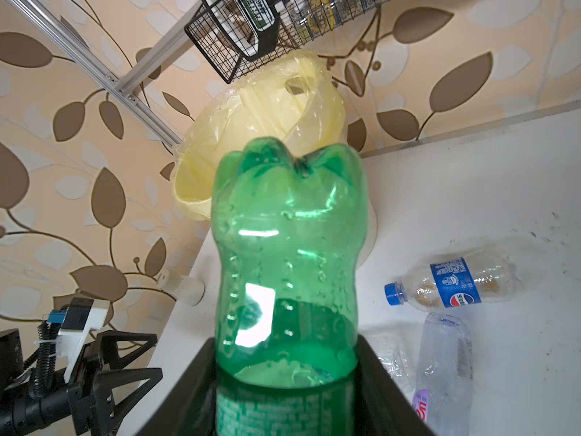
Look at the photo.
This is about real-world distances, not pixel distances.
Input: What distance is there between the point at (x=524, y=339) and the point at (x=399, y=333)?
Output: Straight line: 14.1 cm.
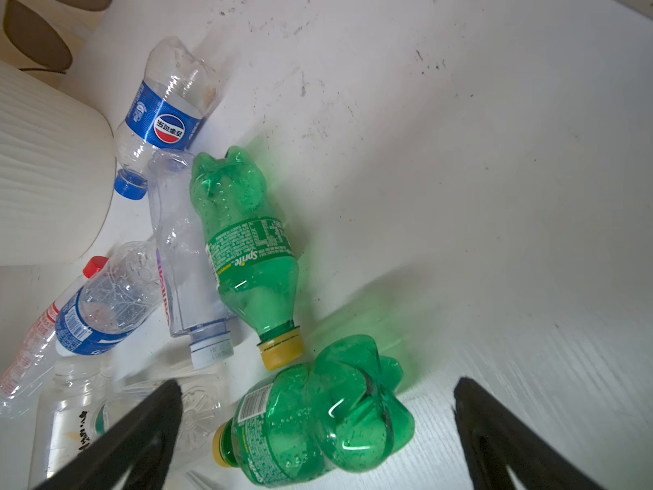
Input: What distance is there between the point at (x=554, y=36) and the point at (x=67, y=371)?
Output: Straight line: 49.9 cm.
